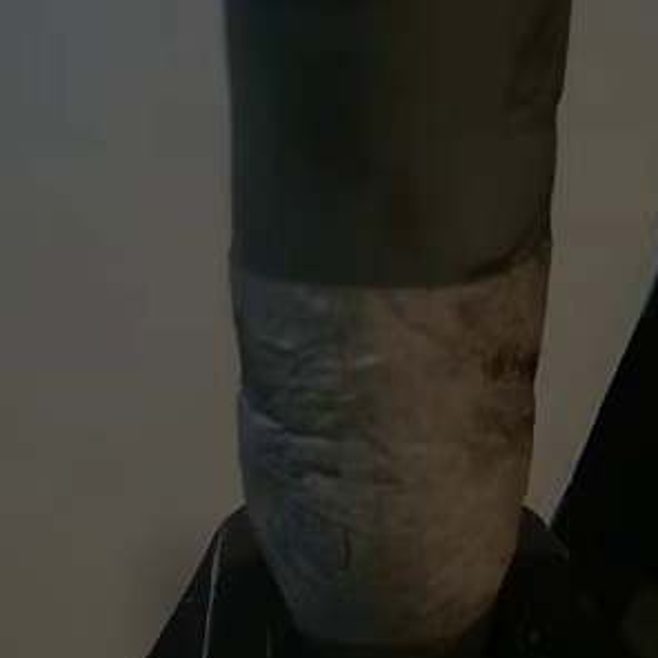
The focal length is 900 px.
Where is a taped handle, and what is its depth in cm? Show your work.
Pixel: (394, 421)
Edges: (234, 232), (547, 232)
Apparent size = 547 − 234 = 313 px
Real size ≈ 2.1 cm
Distance = focal length × real size ÷ apparent size = 900 × 2.1 ÷ 313 = 6.0 cm
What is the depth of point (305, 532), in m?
0.07
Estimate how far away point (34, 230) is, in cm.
30.7
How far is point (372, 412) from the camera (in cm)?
6.1
